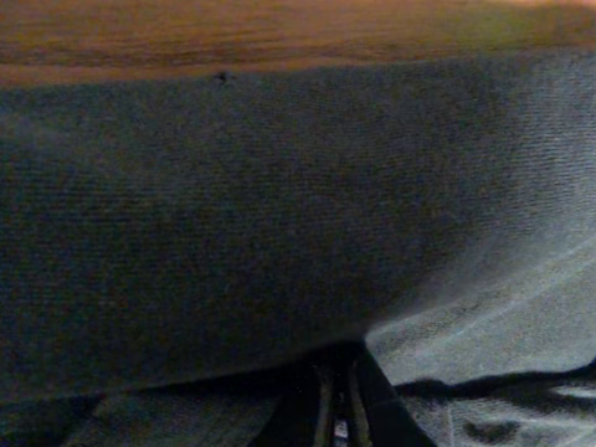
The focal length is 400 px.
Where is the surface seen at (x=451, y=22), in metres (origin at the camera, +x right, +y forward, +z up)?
(0.031, 0.079, 0.041)

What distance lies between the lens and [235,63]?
7.4 centimetres

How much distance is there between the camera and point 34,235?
6.6 centimetres

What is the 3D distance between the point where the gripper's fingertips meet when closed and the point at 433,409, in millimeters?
34

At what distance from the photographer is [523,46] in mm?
85

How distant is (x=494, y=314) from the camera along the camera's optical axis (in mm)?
97

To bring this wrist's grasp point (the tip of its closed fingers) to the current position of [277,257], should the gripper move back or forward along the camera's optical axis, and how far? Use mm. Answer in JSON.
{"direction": "back", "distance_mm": 22}

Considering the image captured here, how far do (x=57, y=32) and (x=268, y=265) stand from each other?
0.162ft

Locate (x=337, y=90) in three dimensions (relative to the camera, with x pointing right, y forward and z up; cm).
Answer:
(0.7, 7.5, 2.5)

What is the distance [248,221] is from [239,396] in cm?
4.6

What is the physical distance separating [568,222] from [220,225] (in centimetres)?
7.3

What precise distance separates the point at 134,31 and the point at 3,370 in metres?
0.061

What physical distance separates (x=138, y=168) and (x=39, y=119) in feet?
0.060

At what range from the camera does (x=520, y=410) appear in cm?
11.0

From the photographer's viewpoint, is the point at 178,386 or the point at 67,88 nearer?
the point at 67,88

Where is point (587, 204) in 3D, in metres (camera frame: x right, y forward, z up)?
(0.064, 0.082, 0.004)

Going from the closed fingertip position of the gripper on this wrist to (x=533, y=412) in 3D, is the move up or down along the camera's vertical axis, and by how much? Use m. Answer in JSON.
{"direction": "down", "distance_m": 0.022}

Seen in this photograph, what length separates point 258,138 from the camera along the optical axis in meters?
0.072

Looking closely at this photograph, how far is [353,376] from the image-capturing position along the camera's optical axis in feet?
0.247

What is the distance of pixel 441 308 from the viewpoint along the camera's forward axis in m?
0.092

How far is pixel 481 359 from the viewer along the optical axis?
104 mm

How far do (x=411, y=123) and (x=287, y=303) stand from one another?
0.042 meters

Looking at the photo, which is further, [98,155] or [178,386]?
[178,386]

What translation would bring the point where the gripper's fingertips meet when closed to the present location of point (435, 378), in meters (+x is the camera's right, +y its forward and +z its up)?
(0.028, 0.010, -0.008)
